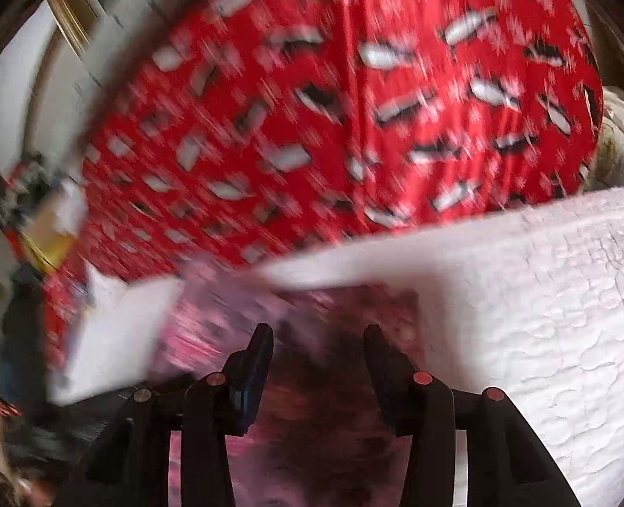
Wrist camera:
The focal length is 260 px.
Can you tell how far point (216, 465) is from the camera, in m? 0.042 metres from the camera.
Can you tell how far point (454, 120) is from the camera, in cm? 17.5 centimetres from the camera.
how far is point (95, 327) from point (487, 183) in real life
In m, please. Estimated: 0.831 metres.
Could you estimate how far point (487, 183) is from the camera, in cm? 20.7 centimetres.
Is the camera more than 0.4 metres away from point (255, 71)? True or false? False.
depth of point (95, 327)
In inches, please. Somewhere near 18.6 inches.
